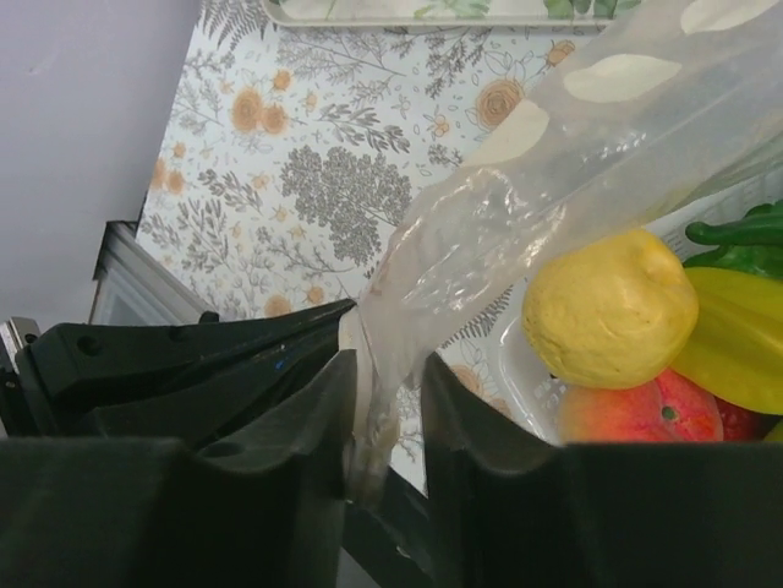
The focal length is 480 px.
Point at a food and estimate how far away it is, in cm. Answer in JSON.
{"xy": [609, 311], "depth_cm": 19.6}
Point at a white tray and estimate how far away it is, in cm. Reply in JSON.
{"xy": [529, 388], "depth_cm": 29.5}
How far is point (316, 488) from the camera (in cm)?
7.5
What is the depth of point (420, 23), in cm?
39.8
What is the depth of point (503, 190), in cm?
15.8
